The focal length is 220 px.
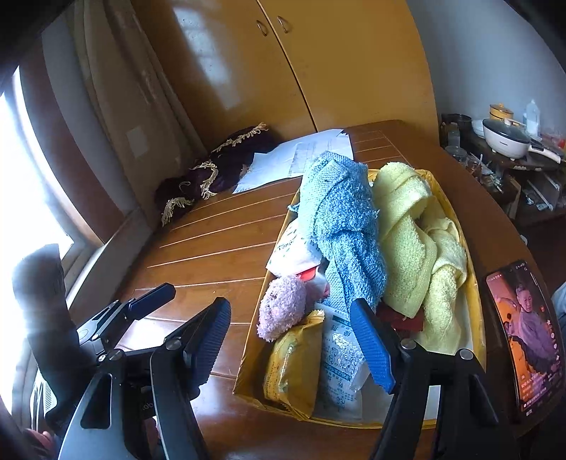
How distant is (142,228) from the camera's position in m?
0.530

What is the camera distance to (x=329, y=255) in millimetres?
158

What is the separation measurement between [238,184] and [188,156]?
298 millimetres

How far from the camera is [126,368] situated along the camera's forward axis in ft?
0.183

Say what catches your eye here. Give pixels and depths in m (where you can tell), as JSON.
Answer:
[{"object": "phone", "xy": [527, 336]}, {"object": "blue knitted cloth", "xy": [343, 226], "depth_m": 0.143}, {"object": "clear printed packet", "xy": [341, 364]}, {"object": "pink plush toy", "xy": [283, 308], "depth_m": 0.156}, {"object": "yellow packet", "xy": [290, 372], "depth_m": 0.129}, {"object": "yellow towel", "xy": [414, 244], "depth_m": 0.150}]

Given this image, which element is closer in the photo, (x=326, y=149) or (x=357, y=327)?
(x=357, y=327)

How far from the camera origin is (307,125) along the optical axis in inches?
24.87

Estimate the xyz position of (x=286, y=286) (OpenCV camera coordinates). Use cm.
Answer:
(-0.2, 3.3, 16.7)

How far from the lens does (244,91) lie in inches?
22.41

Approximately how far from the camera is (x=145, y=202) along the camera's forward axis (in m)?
0.525

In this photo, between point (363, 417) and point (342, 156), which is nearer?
point (363, 417)

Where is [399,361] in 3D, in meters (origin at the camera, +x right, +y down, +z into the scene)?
(0.042, 0.044, 0.066)

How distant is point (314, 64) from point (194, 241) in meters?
0.581

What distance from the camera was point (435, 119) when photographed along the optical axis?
1.679 feet

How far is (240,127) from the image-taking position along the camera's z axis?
0.660 meters

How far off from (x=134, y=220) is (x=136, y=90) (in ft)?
1.366

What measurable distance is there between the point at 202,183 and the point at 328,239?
1.656ft

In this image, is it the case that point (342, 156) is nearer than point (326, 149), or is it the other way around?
point (342, 156)
